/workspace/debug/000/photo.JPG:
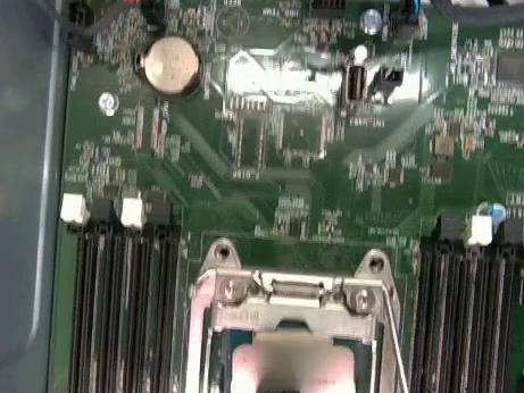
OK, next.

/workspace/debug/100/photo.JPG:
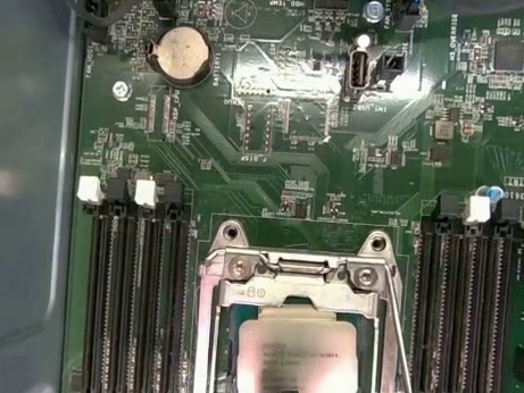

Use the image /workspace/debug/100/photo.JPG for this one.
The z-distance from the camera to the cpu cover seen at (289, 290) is 16.3 centimeters.
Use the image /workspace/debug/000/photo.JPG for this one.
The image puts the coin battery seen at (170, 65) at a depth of 16.5 centimeters.
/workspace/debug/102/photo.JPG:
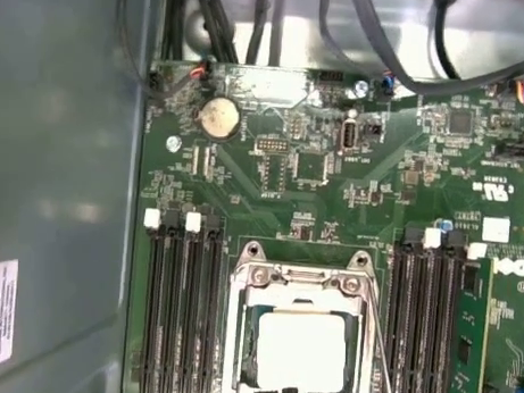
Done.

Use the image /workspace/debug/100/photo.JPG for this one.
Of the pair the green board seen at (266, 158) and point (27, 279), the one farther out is the green board seen at (266, 158).
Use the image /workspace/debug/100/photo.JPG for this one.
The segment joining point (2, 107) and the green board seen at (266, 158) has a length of 8.9 centimeters.
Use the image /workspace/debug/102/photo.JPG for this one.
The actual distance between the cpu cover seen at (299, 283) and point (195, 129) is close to 9.6 centimeters.
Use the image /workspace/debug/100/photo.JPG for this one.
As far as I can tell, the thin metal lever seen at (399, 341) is 16.4 centimeters from the camera.
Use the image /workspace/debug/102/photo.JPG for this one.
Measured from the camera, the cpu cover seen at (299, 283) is 22.4 centimeters away.
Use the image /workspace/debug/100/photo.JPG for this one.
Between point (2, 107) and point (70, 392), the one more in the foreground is point (2, 107).
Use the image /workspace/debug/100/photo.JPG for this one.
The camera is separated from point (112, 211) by 16.2 centimeters.
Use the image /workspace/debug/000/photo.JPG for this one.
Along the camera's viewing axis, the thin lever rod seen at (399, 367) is 15.8 centimeters out.
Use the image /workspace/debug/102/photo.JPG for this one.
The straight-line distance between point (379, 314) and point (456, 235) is 5.4 centimeters.
